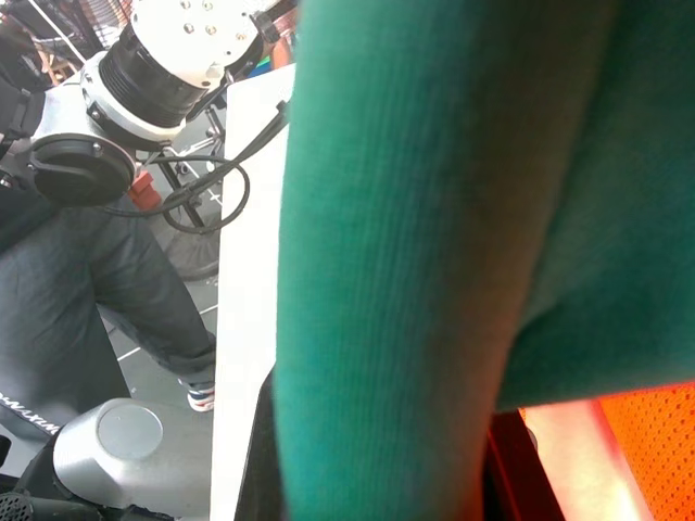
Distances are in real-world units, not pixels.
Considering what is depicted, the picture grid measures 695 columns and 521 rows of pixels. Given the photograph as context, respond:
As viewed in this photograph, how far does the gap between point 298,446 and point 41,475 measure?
0.357 meters

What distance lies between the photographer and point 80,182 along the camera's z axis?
259 millimetres

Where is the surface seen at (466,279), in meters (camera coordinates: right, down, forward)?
(0.017, 0.003, 0.059)

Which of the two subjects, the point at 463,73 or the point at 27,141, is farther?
the point at 27,141

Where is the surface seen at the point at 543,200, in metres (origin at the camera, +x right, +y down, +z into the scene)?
(0.029, -0.009, 0.062)

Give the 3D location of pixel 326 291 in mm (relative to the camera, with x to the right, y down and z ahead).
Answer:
(-2, 4, 60)

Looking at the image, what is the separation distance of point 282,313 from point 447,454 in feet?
0.109

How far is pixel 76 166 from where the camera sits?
0.252 m

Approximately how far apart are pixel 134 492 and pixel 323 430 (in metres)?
0.348

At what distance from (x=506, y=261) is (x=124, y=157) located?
0.261 metres

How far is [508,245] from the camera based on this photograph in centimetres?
6.1

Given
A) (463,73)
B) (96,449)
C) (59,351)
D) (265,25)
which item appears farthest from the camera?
(59,351)

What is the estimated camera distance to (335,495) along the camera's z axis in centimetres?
6.4

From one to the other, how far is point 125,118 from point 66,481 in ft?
0.885

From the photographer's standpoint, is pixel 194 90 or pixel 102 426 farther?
pixel 102 426

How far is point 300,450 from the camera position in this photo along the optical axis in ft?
0.218

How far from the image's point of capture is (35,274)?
53.6 centimetres

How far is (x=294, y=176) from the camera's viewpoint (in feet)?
0.205

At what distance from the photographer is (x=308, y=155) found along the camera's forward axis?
60 mm

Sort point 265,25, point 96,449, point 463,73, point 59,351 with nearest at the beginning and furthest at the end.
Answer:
point 463,73
point 265,25
point 96,449
point 59,351

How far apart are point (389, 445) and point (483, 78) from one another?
51 millimetres

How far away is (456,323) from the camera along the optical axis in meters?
0.061

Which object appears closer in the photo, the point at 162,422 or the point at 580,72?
the point at 580,72
